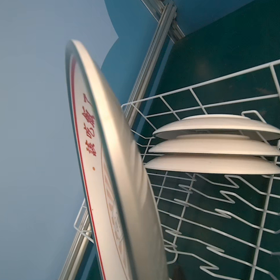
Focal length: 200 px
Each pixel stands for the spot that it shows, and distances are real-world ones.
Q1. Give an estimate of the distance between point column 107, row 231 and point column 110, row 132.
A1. ~13.0 centimeters.

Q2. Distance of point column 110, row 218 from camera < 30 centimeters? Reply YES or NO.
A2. YES.

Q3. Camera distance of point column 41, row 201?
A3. ~49.4 centimeters.

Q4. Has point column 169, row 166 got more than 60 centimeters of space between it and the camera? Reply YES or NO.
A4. NO.

